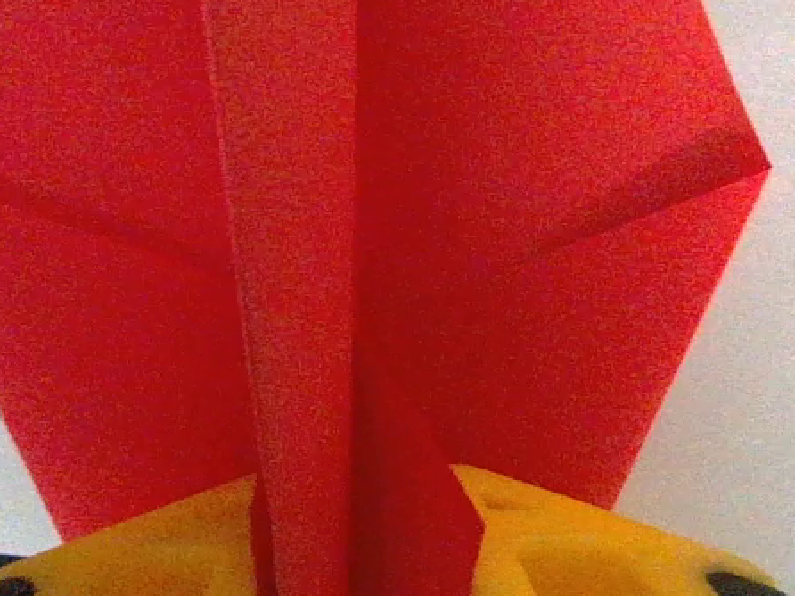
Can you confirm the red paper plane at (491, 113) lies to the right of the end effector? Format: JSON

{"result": true}

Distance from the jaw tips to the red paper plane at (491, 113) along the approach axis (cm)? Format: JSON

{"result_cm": 2.2}

